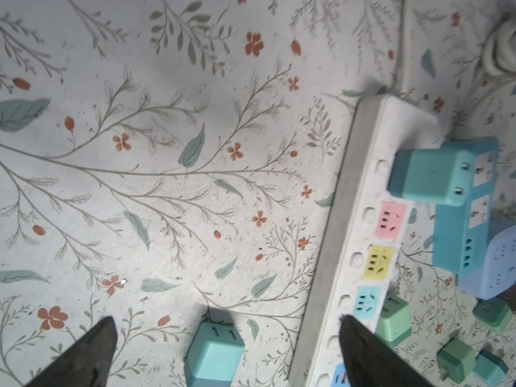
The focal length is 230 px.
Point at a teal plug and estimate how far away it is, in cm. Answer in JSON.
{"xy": [217, 348], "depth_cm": 19.2}
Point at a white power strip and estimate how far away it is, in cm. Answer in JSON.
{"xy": [392, 126], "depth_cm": 20.2}
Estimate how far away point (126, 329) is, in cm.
18.9
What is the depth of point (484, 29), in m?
0.260
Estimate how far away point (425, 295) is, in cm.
32.2
